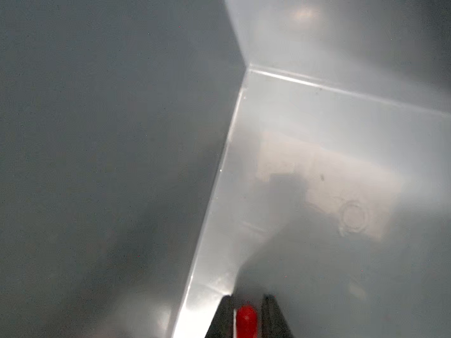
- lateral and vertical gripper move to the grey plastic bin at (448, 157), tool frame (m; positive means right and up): 0.08, 0.06
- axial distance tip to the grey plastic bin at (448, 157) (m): 0.02
